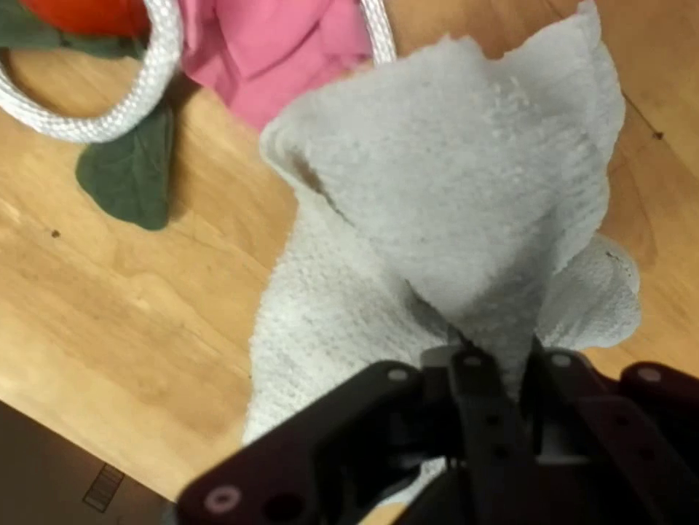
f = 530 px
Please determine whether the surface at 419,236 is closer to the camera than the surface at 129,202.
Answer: Yes.
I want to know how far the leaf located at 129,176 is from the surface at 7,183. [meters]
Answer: 0.086
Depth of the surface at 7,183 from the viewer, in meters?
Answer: 0.348
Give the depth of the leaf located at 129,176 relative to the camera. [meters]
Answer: 0.324
